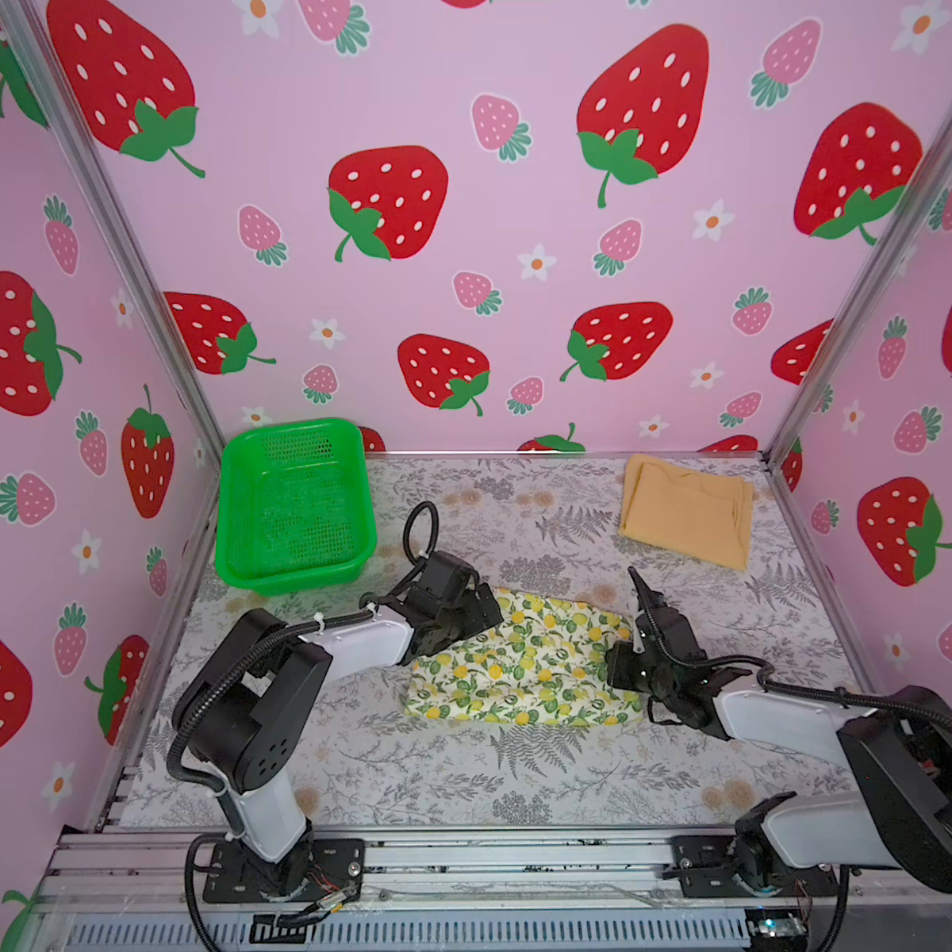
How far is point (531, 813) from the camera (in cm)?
80.0
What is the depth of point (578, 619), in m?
0.98
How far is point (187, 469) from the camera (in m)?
1.15
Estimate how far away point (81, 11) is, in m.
0.70
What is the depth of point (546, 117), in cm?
80.2
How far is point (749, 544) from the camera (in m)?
1.10
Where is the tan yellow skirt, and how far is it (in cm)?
(708, 516), 112.0 cm
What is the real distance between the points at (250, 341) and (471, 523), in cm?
53.4
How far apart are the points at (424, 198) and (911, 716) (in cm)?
87.9
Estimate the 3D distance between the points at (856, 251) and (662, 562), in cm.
59.7
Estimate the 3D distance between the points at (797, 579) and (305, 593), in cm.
88.5
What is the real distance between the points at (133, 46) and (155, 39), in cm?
2.9
